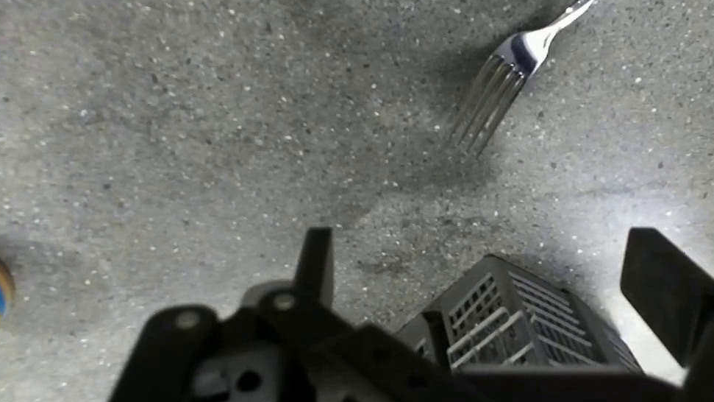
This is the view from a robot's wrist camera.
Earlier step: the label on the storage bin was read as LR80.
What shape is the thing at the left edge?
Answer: It looks round, with only its curved edge in view.
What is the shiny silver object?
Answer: A fork
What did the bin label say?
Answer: LR80
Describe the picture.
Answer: A metal fork lies on a speckled grey surface near a dark slatted plastic basket, with black gripper parts along the bottom and right edges.
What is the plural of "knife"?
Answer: The plural of "knife" is "knives".
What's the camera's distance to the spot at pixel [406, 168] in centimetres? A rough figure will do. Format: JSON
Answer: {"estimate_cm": 29}
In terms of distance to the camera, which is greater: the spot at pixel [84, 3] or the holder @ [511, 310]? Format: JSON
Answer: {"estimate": "holder @ [511, 310]"}
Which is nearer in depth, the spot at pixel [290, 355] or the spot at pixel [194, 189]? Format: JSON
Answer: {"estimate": "spot at pixel [290, 355]"}
